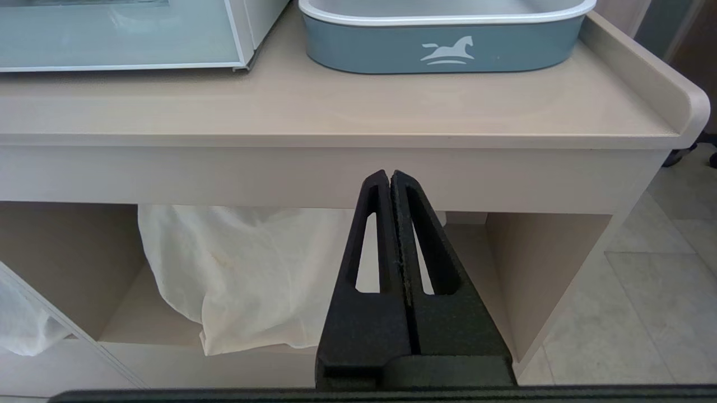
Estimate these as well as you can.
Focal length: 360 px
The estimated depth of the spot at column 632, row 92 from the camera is 0.353 m.
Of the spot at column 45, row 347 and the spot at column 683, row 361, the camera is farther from the spot at column 683, row 361.
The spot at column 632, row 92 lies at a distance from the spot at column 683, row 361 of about 1.107 m.
